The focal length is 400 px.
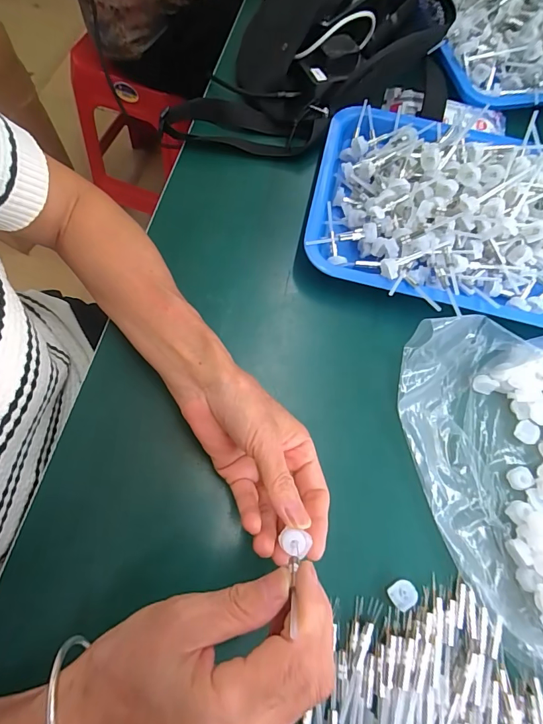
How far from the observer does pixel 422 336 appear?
0.330 metres

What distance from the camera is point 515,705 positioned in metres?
0.291

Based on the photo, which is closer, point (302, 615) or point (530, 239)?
point (302, 615)

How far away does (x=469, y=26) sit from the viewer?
50.6cm

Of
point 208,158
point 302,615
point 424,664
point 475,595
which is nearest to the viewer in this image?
point 302,615

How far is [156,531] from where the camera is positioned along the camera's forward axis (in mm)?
301

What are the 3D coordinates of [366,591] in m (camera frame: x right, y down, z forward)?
(0.065, 0.166, 0.313)

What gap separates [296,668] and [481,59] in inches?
24.54

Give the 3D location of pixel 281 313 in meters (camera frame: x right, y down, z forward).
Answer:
(0.004, -0.048, 0.380)

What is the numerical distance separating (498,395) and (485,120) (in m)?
0.328

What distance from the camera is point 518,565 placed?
335 mm

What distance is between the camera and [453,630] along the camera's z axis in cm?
31.1

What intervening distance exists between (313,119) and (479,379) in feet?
1.050

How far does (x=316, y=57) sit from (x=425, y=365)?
360 mm

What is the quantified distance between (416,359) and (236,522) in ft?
0.642

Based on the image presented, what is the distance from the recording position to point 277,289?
38.4 centimetres

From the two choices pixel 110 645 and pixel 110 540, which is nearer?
pixel 110 645

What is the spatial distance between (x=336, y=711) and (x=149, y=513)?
0.177 m

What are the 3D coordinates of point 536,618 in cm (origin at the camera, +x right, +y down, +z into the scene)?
(18.4, 18.1, 32.3)

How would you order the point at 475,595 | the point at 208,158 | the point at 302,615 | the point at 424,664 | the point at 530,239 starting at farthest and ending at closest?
the point at 208,158, the point at 530,239, the point at 475,595, the point at 424,664, the point at 302,615

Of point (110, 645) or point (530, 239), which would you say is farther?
point (530, 239)

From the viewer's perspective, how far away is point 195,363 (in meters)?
0.286

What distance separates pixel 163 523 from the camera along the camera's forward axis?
30.5 centimetres
